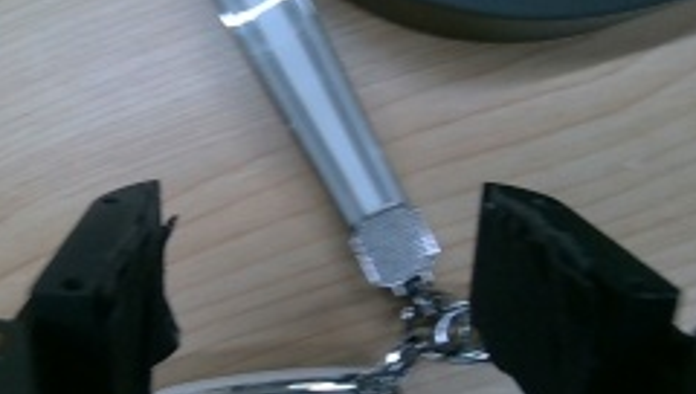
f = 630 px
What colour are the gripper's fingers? Black
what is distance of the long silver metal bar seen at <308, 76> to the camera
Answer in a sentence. Measured from the camera, the long silver metal bar seen at <308, 76> is 136 millimeters away.
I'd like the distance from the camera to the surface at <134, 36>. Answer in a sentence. The depth of the surface at <134, 36> is 153 millimeters.
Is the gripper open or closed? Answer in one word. Open
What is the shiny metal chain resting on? A wooden surface
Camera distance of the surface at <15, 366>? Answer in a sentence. The camera sees the surface at <15, 366> at a depth of 61 millimeters.
